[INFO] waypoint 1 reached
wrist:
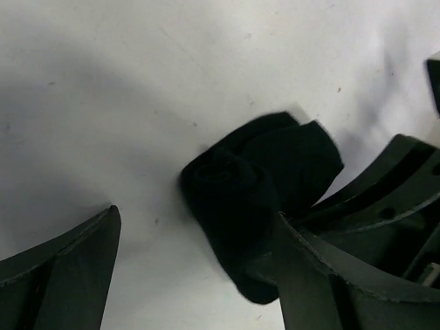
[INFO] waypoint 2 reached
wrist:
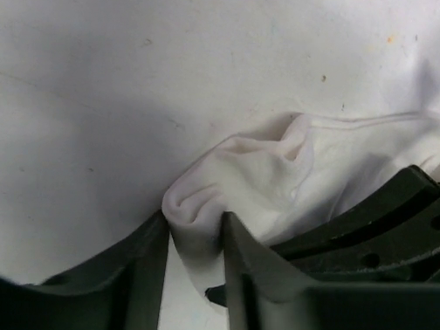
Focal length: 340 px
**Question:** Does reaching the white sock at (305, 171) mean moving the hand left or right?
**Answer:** Right

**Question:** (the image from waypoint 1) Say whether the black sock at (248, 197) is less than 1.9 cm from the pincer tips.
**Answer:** No

